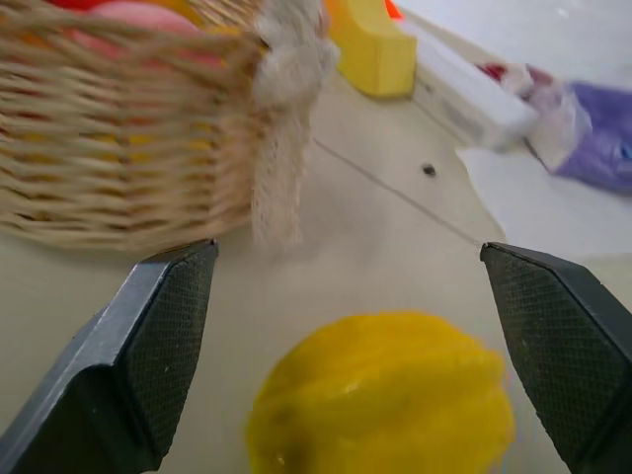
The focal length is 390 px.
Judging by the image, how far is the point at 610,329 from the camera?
0.197 ft

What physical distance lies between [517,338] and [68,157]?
0.506ft

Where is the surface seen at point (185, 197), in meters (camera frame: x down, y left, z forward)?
(-0.017, 0.055, 0.168)

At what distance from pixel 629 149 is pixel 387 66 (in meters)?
0.239

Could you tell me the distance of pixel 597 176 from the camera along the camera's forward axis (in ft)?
1.212

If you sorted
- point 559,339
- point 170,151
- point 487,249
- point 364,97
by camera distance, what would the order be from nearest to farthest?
point 559,339 → point 487,249 → point 170,151 → point 364,97

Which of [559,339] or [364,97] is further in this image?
[364,97]

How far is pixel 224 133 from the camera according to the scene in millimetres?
158

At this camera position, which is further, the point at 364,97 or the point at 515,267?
the point at 364,97

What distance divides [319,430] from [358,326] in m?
0.035

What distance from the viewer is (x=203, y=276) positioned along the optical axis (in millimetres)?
92

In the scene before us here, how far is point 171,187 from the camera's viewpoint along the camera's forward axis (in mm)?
161

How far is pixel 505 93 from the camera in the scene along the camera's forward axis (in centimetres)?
38.3

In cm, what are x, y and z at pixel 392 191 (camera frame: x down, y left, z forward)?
(-3.4, -5.9, 28.5)

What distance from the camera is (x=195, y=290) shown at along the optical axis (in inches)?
3.33

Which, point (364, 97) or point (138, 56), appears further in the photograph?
point (364, 97)

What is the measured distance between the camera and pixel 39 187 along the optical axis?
148mm

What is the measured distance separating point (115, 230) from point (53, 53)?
0.072m

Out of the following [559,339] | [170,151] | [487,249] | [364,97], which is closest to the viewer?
[559,339]

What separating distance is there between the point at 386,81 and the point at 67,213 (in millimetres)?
311

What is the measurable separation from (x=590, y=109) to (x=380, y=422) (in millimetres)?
385

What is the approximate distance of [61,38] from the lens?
11.5cm

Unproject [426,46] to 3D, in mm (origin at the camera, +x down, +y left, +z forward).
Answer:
(-199, -120, 403)
